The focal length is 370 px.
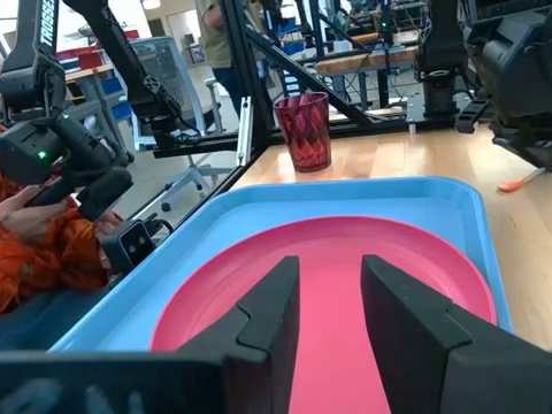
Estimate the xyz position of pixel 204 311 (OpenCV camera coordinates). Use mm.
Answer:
(-63, 92, 328)

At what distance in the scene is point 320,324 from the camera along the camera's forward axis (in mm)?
293

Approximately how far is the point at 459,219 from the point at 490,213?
3.5 centimetres

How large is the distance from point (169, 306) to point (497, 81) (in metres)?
0.343

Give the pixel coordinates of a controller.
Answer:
(62, 162)

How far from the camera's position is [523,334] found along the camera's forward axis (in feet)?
0.800

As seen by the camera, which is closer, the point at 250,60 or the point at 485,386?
the point at 485,386

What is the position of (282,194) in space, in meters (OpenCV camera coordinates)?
(0.010, -0.017, 0.530)

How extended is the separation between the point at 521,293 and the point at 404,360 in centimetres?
26.7

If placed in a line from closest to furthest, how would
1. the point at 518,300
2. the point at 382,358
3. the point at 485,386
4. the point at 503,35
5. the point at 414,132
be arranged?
the point at 485,386 < the point at 382,358 < the point at 518,300 < the point at 503,35 < the point at 414,132

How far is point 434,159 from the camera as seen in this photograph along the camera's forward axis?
1.811 ft

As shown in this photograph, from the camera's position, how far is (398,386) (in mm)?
75

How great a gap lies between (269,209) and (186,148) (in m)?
0.428

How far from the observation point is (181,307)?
1.052 ft

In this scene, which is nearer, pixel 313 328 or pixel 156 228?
pixel 313 328

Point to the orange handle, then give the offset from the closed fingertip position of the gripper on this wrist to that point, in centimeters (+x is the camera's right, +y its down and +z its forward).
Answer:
(520, 183), offset (27.8, -4.7, 31.6)

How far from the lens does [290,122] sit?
585 mm

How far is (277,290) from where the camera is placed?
0.078m

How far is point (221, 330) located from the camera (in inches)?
2.44
